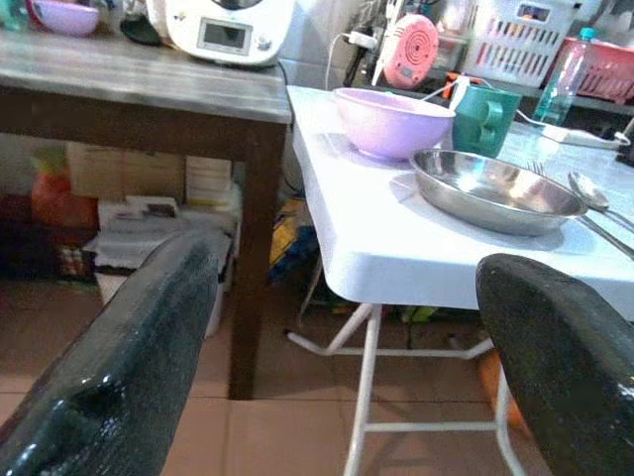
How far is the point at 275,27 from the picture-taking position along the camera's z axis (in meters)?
0.940

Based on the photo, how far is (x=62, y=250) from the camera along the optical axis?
119.3cm

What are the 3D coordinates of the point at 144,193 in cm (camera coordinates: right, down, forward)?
(-50.1, -11.3, 113.9)

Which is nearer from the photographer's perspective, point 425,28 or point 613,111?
point 425,28

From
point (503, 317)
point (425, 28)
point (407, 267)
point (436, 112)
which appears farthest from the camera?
point (425, 28)

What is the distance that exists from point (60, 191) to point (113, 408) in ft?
4.269

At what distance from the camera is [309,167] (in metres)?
0.459

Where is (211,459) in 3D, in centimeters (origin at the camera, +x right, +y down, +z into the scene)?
(-23.1, 47.5, 84.4)

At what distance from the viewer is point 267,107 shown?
641 mm

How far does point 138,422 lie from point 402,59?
0.931 m

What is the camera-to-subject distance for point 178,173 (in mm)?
1126

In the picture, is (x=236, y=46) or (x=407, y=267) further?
(x=236, y=46)

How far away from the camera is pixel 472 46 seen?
951 mm

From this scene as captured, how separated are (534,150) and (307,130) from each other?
1.346 feet

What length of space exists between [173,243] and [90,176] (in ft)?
3.865

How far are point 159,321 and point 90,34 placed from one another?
4.071 feet

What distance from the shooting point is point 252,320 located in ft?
2.831

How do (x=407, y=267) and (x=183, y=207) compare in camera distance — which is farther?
(x=183, y=207)

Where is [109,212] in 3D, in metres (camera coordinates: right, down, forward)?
(-0.593, -0.059, 1.126)

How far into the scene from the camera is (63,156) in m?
1.111

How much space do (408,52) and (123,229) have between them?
0.818 metres

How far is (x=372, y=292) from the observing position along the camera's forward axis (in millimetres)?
280

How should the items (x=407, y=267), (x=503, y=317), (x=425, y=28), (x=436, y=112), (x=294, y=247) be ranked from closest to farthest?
(x=503, y=317) → (x=407, y=267) → (x=436, y=112) → (x=425, y=28) → (x=294, y=247)
